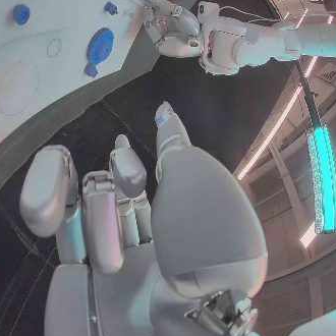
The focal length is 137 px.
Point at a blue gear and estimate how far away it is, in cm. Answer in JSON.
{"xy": [99, 46], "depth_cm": 19.7}
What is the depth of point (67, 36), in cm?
13.5
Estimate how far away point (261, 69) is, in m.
0.821
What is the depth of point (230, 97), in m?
0.941
